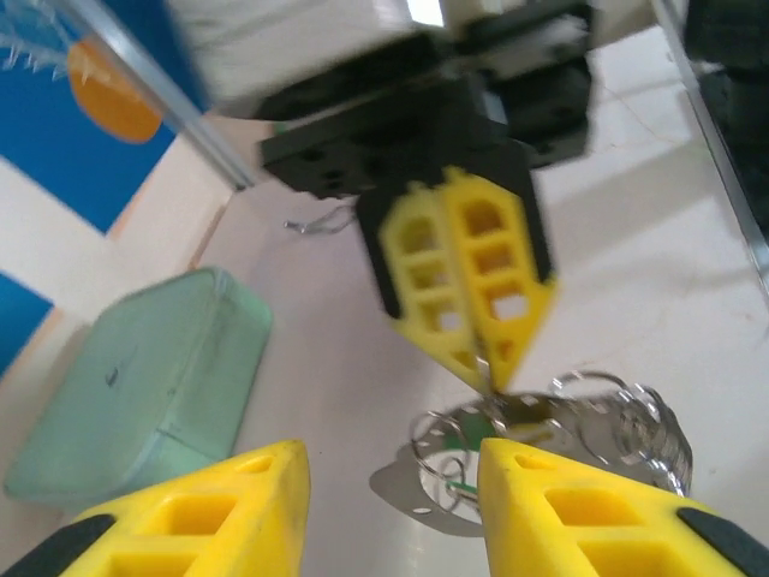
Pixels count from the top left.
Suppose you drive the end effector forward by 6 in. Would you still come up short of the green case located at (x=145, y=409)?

Yes

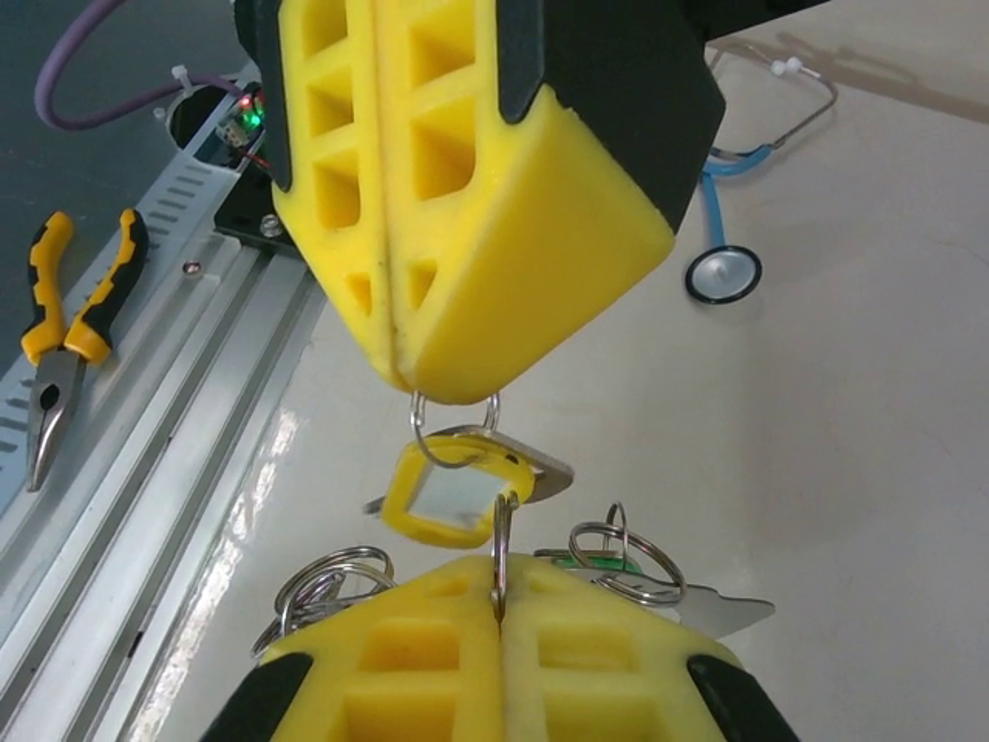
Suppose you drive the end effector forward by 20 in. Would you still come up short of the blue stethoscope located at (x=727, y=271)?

No

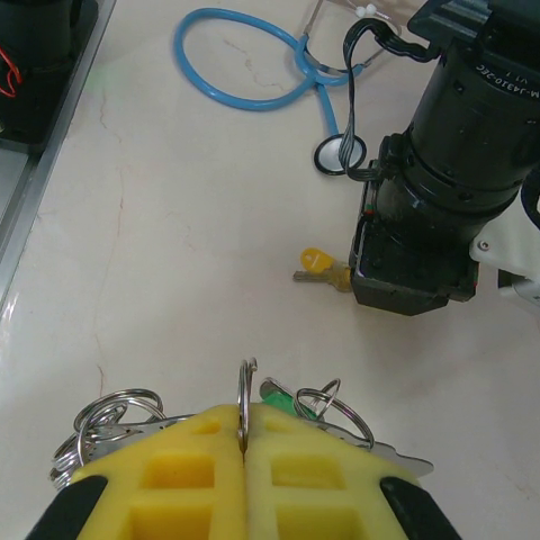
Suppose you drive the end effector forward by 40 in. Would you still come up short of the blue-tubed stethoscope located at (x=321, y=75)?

No

